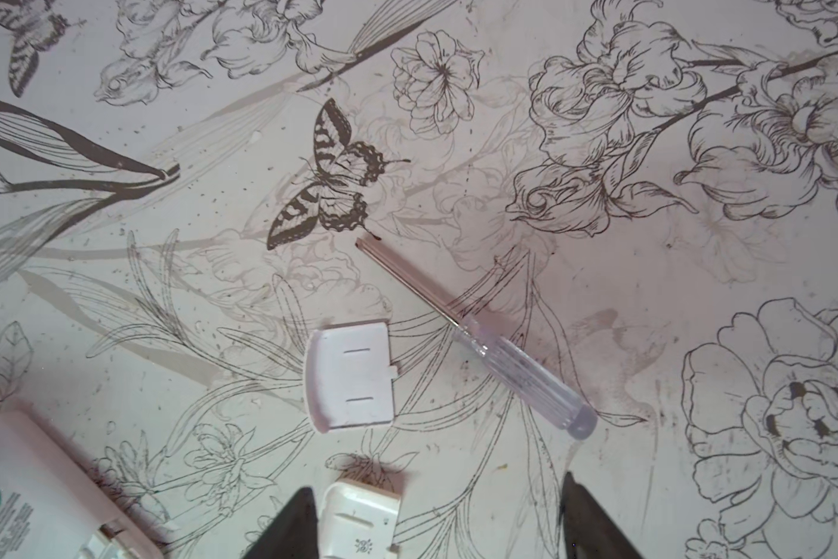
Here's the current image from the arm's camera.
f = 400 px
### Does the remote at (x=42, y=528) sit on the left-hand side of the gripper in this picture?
Yes.

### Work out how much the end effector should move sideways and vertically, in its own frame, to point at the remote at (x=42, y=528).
Left: 19.5 cm and down: 10.6 cm.

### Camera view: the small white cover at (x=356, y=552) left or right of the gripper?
Left.

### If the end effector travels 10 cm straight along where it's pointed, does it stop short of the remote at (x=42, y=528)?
No.

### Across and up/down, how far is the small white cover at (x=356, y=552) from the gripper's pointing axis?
Left: 3.7 cm and down: 10.9 cm.

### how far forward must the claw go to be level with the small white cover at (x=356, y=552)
5.7 cm.

